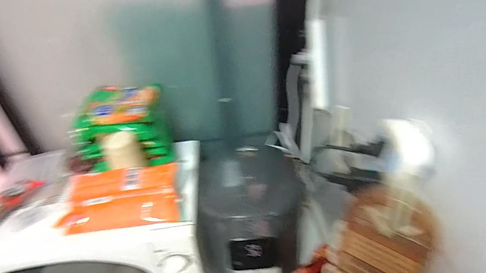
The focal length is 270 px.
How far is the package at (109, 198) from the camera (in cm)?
53.1
